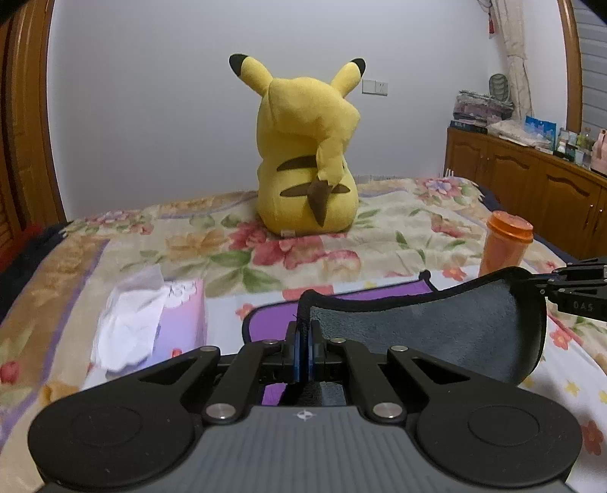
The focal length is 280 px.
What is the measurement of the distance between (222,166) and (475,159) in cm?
157.3

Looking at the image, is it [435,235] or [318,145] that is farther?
[435,235]

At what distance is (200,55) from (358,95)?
0.941 m

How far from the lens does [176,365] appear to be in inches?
3.17

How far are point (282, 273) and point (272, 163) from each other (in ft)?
0.871

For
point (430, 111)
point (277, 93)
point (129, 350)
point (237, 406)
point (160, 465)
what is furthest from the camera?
point (430, 111)

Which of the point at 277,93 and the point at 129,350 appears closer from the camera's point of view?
the point at 129,350

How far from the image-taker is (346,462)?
4.4cm

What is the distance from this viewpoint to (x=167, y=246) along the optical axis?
0.600 meters

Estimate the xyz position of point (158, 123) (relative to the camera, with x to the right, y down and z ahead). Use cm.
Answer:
(-81.3, -76.7, 126.0)

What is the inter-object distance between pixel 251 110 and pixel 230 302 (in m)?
1.333

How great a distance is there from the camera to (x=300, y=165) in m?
0.582

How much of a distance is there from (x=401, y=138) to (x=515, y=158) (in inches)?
29.95

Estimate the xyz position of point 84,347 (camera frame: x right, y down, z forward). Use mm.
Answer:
(-323, 123, 303)

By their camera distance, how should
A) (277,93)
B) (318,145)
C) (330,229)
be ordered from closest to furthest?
1. (277,93)
2. (318,145)
3. (330,229)

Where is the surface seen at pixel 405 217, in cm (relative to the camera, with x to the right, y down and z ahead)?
(27.3, -12.5, 73.9)

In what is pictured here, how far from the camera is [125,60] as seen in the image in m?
1.001

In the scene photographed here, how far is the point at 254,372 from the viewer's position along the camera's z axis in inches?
3.09

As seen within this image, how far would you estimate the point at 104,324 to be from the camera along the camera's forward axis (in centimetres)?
23.0

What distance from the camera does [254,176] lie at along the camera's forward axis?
1.560 meters

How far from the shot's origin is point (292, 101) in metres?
0.491

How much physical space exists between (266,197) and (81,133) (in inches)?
56.97

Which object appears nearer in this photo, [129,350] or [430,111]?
[129,350]
